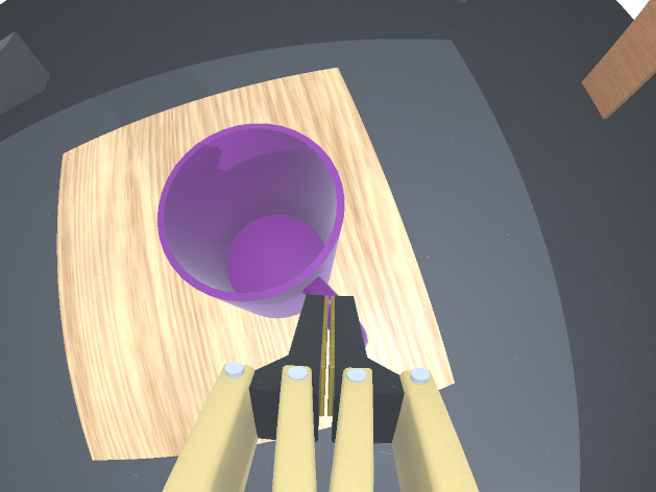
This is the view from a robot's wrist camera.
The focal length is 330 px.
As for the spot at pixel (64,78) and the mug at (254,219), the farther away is the spot at pixel (64,78).
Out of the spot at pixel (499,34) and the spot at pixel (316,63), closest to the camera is the spot at pixel (316,63).
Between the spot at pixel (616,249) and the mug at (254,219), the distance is 1.76 m.
